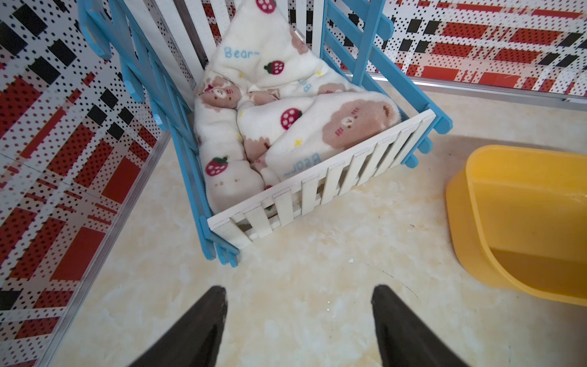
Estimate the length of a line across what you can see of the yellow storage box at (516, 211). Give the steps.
Actual size ≈ 16.3 cm
Edge pixels: (516, 147), (516, 289)
Size in the image = 289 − 147 = 142 px
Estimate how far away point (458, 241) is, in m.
0.26
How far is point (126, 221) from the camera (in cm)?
29.6
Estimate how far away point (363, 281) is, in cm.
26.0
